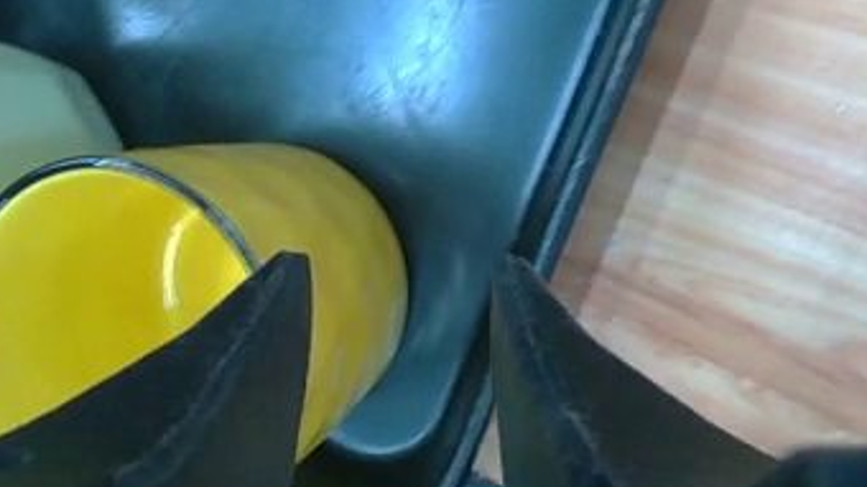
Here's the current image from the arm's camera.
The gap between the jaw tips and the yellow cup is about 6 inches.
